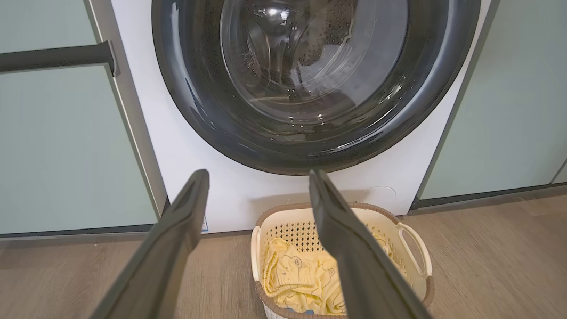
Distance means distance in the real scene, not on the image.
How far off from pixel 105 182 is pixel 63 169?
8.3 centimetres

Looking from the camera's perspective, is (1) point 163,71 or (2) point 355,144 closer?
(1) point 163,71

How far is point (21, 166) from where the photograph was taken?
47.3 cm

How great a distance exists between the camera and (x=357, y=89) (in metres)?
0.484

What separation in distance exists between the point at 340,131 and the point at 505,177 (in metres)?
0.524

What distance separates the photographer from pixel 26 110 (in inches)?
16.03

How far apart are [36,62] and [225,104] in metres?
0.308

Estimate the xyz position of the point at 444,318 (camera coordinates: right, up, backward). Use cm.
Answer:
(32.1, -31.8, -55.6)

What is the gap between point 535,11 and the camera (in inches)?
17.44

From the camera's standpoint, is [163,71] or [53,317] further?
[53,317]

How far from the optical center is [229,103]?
0.449 metres

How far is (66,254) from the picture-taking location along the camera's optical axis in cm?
65.7

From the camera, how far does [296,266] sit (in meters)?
0.535

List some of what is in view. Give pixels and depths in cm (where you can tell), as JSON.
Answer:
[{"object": "basket", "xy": [414, 242]}, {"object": "door", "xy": [315, 60], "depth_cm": 45.3}, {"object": "dark bar handle", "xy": [16, 60], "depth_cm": 35.8}]

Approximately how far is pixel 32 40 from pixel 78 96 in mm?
103

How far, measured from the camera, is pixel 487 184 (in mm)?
719

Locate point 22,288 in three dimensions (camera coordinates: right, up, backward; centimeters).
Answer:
(-63.1, -31.8, -58.0)

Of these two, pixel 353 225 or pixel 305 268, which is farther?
pixel 305 268
